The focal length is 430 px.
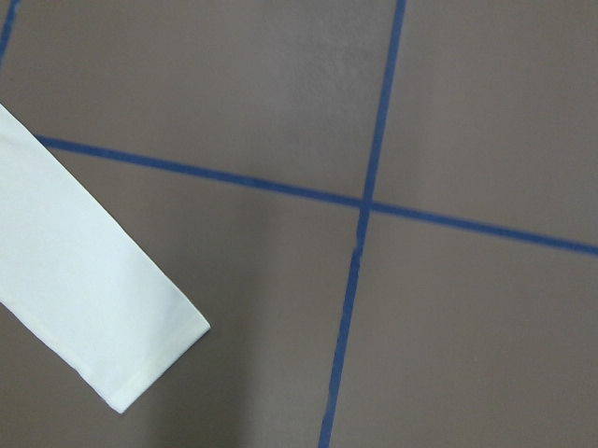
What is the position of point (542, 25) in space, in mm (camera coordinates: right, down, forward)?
(259, -211, 461)

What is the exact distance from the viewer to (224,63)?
448mm

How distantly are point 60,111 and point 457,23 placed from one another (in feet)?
1.389

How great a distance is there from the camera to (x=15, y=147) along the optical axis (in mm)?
433

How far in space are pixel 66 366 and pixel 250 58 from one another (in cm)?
35.4

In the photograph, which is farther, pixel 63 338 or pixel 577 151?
pixel 577 151

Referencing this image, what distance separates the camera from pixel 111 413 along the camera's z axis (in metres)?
0.402

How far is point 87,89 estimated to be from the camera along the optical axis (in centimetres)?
44.3

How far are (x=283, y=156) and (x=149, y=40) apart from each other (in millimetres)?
188

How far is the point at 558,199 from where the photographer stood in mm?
436

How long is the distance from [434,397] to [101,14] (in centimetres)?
51.4

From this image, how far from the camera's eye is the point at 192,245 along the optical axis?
424 millimetres

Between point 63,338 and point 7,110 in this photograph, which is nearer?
point 63,338

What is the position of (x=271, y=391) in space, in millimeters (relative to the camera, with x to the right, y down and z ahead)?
(-27, 159, 407)

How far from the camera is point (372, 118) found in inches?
17.47

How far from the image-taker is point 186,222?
42.7 centimetres
